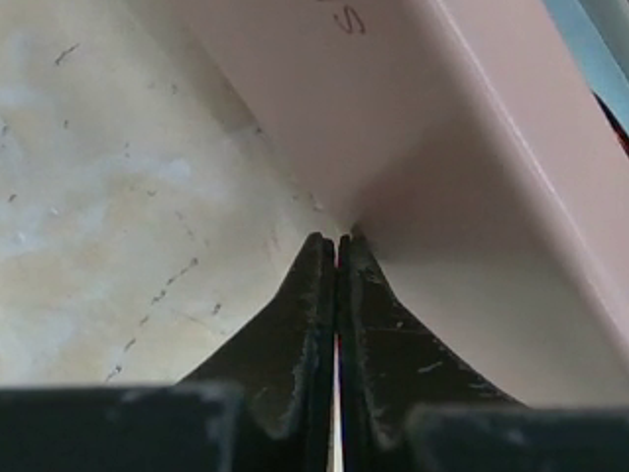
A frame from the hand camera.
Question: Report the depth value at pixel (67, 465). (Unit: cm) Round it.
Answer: ~3cm.

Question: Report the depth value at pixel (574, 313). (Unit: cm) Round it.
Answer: ~12cm.

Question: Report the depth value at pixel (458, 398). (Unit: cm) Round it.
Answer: ~8cm.

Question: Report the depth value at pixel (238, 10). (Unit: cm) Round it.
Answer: ~12cm.

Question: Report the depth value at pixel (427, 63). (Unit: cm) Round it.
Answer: ~10cm.

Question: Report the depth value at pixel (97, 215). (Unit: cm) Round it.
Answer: ~16cm.

